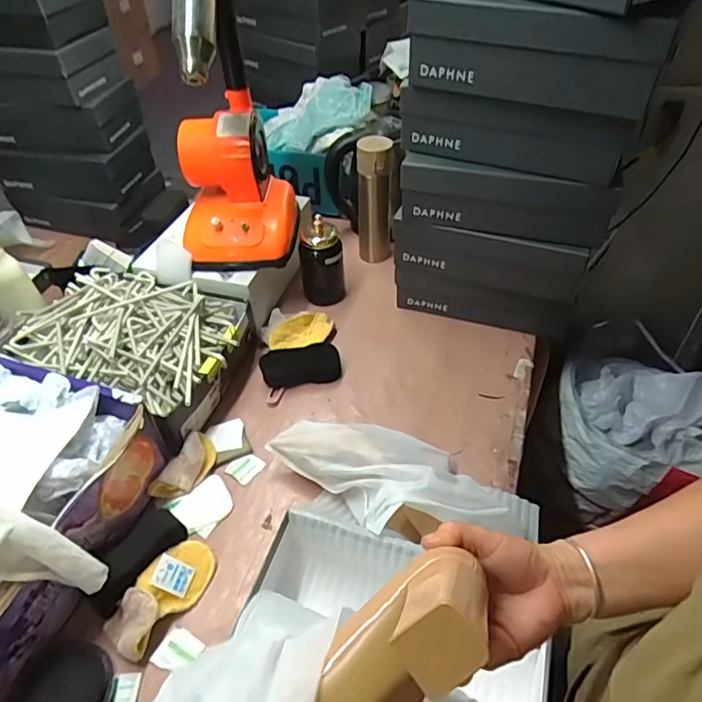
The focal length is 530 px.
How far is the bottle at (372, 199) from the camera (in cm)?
102.4
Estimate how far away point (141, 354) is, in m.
0.794
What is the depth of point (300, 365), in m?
0.869
